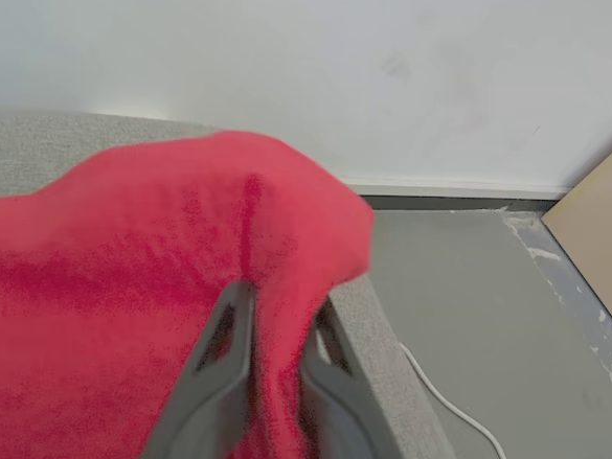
What's the distance between the point at x=257, y=6 and the point at x=504, y=60?
A: 13.4 inches B: 9.1 inches
Answer: A
What's the depth to the point at x=504, y=60?
A: 25.9 inches B: 52.0 inches C: 6.4 inches D: 12.9 inches
Answer: A
Figure out the depth difference between the point at x=563, y=8 and the closer point at x=257, y=6
A: 2.3 inches B: 4.9 inches
Answer: B
Report the depth difference of the point at x=546, y=89 with respect to the point at x=88, y=36.
A: 16.8 inches B: 11.1 inches C: 25.5 inches
Answer: B
what is distance of the point at x=443, y=174 to the camera
A: 32.5 inches B: 16.0 inches C: 66.2 inches
Answer: A
Using depth, how far is the point at x=546, y=89 from the point at x=563, y=8?
A: 5.6 inches B: 12.3 inches C: 27.0 inches
Answer: A
How far is the point at x=376, y=106 from the point at x=443, y=174?
A: 8.9 inches B: 45.9 inches C: 15.4 inches D: 26.6 inches
Answer: A
What's the depth of the point at x=376, y=106 in this frame?
A: 25.7 inches B: 6.0 inches C: 12.4 inches
Answer: A
